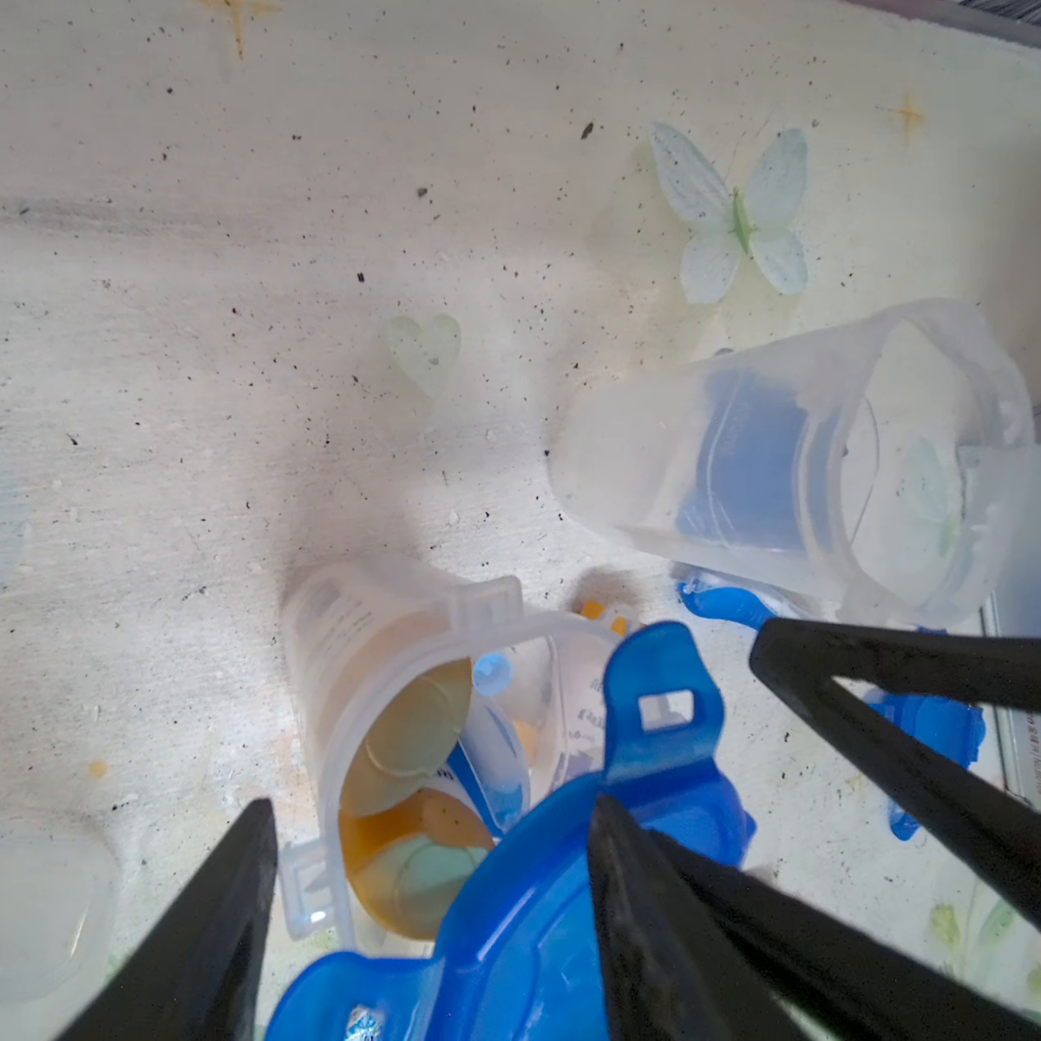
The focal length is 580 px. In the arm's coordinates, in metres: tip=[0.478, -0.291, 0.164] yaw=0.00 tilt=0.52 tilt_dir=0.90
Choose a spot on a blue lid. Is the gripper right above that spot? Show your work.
Blue lid: pixel (512, 973)
Where the gripper would land: (314, 613)
Error right in the image ≈ 0.012 m
Error up in the image ≈ -0.024 m
Image right, in the arm's axes = (cos(yaw), sin(yaw)) = (cos(0.00), sin(0.00)) = (1.000, 0.000)
Image up, in the arm's axes = (-sin(yaw), cos(yaw)) = (0.000, 1.000)
Move = error right · image right + error up · image up = 0.012 · (1.000, 0.000) + (-0.024) · (0.000, 1.000) = (0.012, -0.024) m
Goal = tip + move = (0.478, -0.291) + (0.012, -0.024) = (0.490, -0.315) m
Length of the move = √(0.012² + (-0.024)²) = 0.027 m
Lined up (within 0.02 m)? 0.027 ≥ 0.02, so no
